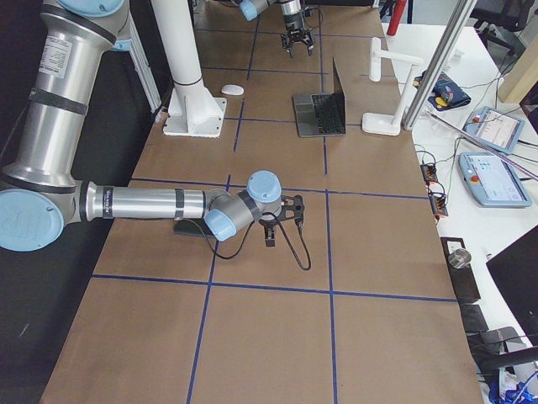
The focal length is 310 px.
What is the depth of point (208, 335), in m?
0.93
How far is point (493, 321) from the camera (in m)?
1.05
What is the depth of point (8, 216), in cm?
51.2
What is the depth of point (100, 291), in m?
1.01
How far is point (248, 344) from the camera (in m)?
0.92
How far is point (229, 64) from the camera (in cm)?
173.0
